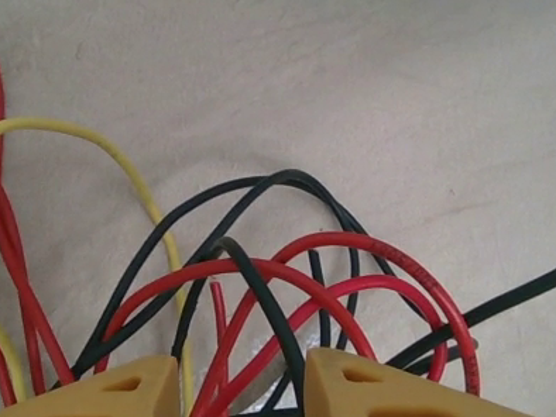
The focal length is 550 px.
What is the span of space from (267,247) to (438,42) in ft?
0.383

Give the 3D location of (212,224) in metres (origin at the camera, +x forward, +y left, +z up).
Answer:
(0.185, 0.022, -0.005)

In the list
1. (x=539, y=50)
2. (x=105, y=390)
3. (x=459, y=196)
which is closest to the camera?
(x=105, y=390)

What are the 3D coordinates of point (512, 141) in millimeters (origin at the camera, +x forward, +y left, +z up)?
(244, -101, 29)

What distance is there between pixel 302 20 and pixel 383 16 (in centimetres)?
3.7

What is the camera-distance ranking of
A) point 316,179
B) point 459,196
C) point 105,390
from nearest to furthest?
1. point 105,390
2. point 316,179
3. point 459,196

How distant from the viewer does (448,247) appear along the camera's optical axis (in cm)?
22.4

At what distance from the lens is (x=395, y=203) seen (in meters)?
0.216

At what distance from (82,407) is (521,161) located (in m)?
0.221

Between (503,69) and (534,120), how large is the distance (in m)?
0.027

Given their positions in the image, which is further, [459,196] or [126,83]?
[459,196]

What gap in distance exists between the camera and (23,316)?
0.157m

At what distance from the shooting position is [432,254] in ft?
0.723

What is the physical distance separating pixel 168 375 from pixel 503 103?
20.9 centimetres

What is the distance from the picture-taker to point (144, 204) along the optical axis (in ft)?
0.578

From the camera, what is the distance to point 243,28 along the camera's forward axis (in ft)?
0.646

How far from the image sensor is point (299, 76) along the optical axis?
20.4 cm

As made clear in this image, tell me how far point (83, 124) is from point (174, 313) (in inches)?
2.65

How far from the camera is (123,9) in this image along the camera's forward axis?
179 millimetres

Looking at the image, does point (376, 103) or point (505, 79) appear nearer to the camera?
point (376, 103)

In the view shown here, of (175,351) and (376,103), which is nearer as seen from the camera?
(175,351)

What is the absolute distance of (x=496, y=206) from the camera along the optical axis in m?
0.236

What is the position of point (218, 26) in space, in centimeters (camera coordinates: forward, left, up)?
(19.3, 2.2, 6.6)
